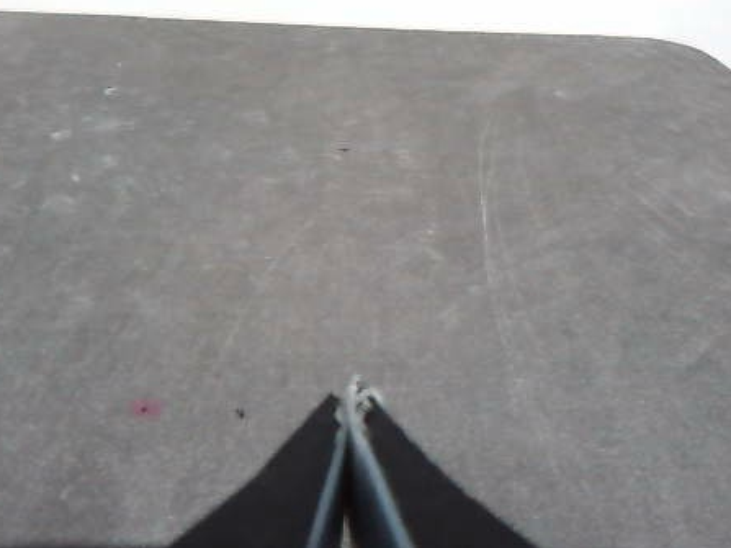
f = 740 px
Estimate the camera's range to point (326, 424).
a) 54 centimetres
b) 32 centimetres
c) 19 centimetres
d) 11 centimetres
d
Tell me how far into the scene point (560, 532) sits, measured from the camera.
a) 8 centimetres
b) 17 centimetres
c) 12 centimetres
d) 26 centimetres
d
How far is point (344, 429) from me, looking through this camera?
a) 52 centimetres
b) 5 centimetres
c) 11 centimetres
d) 24 centimetres
c
Would you say point (76, 94) sits under 30 centimetres away from the camera?
a) No
b) Yes
a
I'm wondering how far point (406, 486) is from point (452, 411).
a) 21 centimetres
b) 30 centimetres
a
Point (515, 123) — depth?
a) 56 centimetres
b) 37 centimetres
a
